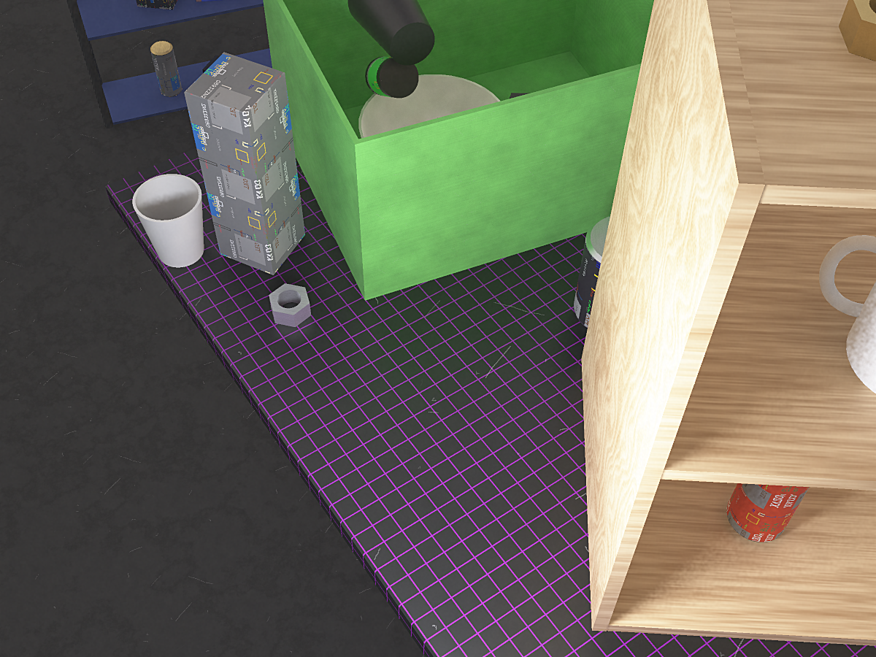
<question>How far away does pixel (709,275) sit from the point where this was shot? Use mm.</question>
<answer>Close to 535 mm.</answer>
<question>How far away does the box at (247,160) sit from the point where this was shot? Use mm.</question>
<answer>Close to 1011 mm.</answer>
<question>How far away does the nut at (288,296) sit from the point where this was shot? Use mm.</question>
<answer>Close to 1109 mm.</answer>
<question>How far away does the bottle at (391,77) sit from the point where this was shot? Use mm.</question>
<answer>Close to 1120 mm.</answer>
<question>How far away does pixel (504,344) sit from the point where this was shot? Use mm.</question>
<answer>Close to 1085 mm.</answer>
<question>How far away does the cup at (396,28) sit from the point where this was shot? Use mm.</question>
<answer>Close to 1070 mm.</answer>
